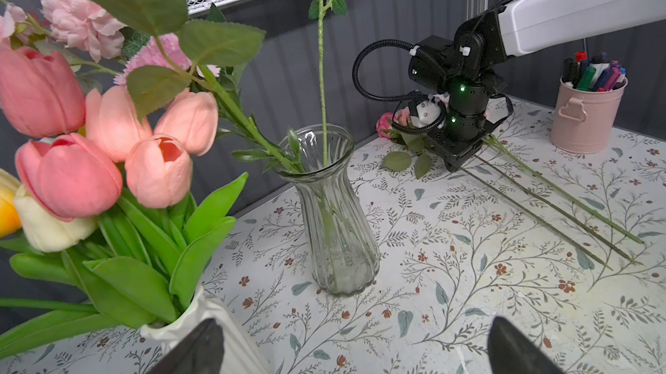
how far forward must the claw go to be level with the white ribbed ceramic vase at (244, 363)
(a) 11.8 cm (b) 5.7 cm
a
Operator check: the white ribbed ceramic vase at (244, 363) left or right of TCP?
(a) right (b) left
b
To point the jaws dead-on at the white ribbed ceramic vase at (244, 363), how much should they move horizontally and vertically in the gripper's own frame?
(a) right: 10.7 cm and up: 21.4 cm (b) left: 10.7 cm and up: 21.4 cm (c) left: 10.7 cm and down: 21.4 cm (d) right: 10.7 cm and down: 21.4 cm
c
